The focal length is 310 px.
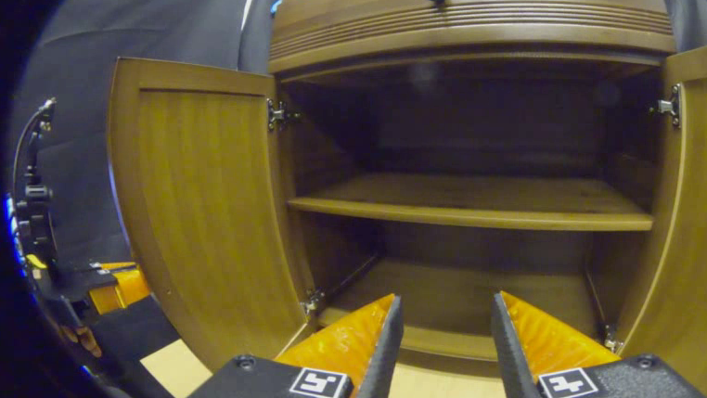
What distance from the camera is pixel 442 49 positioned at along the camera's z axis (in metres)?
0.267

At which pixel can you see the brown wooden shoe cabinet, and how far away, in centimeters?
[468, 19], 23.6 centimeters

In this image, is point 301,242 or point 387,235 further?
point 387,235

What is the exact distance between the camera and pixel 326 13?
32.2 centimetres

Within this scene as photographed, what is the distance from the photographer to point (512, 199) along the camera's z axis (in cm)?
35.1

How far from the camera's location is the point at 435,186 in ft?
1.532

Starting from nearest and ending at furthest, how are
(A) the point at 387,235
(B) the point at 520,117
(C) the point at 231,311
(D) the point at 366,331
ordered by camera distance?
(D) the point at 366,331, (C) the point at 231,311, (B) the point at 520,117, (A) the point at 387,235

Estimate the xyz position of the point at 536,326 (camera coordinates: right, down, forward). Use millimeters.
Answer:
(69, 61, 94)

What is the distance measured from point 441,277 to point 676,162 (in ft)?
1.760

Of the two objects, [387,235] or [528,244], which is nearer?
[528,244]

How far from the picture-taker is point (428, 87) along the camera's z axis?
22.48 inches

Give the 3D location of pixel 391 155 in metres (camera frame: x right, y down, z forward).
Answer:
(0.082, -0.110, 0.655)

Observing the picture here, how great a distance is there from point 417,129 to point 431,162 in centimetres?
8.7

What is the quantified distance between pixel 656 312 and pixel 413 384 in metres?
0.405

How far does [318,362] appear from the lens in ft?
0.304

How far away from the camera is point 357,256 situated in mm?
684

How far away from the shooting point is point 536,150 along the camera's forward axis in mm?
487

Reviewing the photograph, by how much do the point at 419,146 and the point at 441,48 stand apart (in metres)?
0.358
